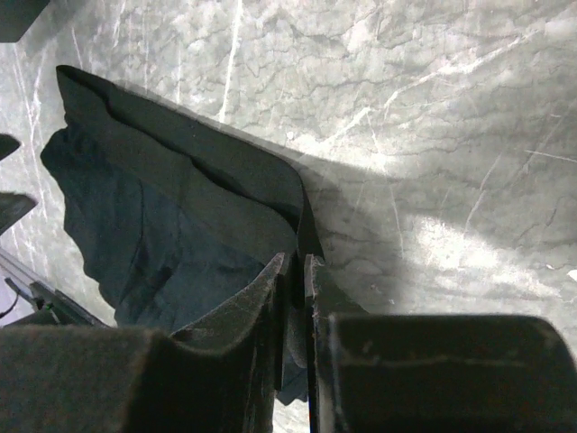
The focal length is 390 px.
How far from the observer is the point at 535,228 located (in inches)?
5.28

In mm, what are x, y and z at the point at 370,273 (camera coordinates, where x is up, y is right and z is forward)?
(-28, 41, 191)

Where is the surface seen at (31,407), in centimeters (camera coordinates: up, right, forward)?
(-1.5, -2.0, 3.2)

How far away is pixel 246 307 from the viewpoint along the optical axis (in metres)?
0.095

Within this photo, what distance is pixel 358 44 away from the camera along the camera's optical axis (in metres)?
0.157

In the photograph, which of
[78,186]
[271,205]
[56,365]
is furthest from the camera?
[78,186]

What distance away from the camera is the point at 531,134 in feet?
0.413

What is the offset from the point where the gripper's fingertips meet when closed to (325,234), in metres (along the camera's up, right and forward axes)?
(0.009, 0.015, 0.052)

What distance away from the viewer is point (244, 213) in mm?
231

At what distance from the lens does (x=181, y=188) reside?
0.876 feet

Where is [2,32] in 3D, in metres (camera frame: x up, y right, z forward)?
(0.158, -0.246, 0.351)

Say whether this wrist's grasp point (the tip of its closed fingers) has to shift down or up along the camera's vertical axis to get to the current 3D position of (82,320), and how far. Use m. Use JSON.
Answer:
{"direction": "down", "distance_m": 0.117}

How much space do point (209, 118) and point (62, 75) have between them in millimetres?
168

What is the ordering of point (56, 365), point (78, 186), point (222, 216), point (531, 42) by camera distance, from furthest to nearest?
point (78, 186) > point (222, 216) > point (531, 42) > point (56, 365)

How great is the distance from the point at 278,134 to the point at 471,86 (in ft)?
0.320

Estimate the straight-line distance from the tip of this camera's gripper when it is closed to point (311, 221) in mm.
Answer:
54

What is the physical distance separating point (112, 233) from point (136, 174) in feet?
0.306

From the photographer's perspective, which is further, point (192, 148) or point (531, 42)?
point (192, 148)

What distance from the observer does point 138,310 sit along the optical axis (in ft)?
1.211

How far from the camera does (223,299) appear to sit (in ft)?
0.897

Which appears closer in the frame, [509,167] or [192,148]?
[509,167]

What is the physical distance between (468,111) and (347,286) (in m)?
0.106

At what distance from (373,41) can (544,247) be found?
0.331 feet

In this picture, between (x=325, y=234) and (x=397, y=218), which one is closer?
(x=397, y=218)

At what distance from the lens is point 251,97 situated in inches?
8.10

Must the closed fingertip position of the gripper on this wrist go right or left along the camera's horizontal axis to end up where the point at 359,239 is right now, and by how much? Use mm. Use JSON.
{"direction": "right", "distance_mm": 30}

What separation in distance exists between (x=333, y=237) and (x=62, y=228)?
0.392m
